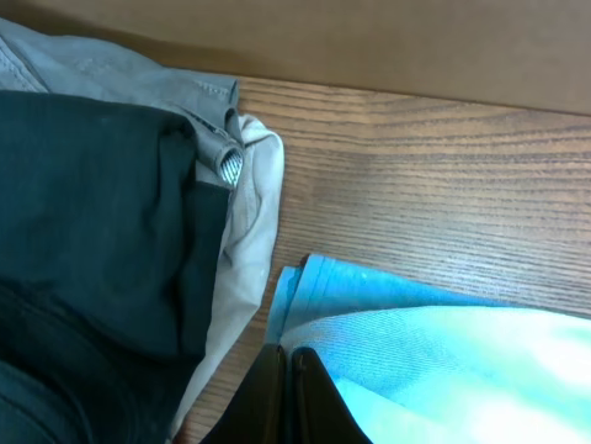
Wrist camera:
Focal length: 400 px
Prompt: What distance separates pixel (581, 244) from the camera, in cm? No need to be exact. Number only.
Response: 24

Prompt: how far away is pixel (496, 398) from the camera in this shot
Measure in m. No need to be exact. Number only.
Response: 0.22

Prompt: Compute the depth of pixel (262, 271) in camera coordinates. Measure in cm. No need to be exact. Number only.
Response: 25

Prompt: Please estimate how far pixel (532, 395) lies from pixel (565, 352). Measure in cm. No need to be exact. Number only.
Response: 3

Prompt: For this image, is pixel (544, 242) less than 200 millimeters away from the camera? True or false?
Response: False

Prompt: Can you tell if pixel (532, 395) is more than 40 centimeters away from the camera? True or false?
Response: False

